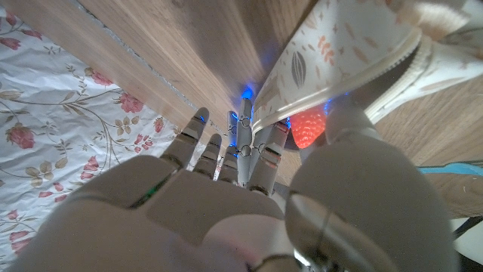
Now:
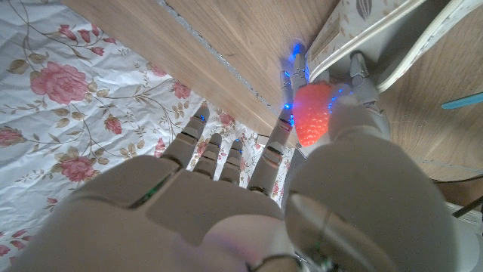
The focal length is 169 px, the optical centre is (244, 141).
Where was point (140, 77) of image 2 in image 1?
[74, 82]
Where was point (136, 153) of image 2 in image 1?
[53, 173]
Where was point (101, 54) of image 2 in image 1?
[15, 47]
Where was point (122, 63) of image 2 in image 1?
[48, 63]
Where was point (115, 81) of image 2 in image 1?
[33, 82]
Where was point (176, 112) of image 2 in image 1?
[120, 128]
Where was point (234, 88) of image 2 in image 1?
[187, 113]
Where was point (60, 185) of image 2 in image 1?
out of view
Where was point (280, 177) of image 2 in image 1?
hidden
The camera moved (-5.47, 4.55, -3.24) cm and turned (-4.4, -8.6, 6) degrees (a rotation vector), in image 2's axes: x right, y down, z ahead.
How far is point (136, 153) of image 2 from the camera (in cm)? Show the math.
Same point in image 1: (53, 173)
Lens distortion: small
With the camera's turn undone = (53, 173) rotated by (4.4, 8.6, -6) degrees = (108, 172)
Disparity in x = 108 - 136 = -28 px
Pixels from centre = 108 - 244 = -136 px
Depth = (focal length * move right - pixels from centre * move ahead) / disparity = (169 * (-5.47) - (-136) * (-3.24)) / (-28) = (-924.43 - 440.64) / (-28) = -1365.07 / (-28) = 48.8 cm
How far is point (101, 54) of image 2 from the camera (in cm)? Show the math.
Same point in image 1: (15, 47)
Lens distortion: small, but non-square pixels can throw off triangulation
Estimated depth: about 40.0 cm
